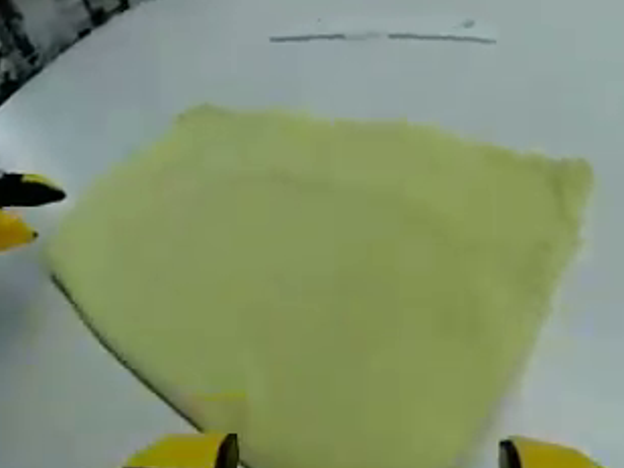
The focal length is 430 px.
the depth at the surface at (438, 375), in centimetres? About 15.4 cm
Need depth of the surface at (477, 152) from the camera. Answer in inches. About 9.4 in
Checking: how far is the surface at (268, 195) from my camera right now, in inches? About 10.8 in
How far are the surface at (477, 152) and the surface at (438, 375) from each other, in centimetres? About 14.2 cm
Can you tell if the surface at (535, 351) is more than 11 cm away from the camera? Yes
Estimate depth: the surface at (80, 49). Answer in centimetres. About 133.3 cm
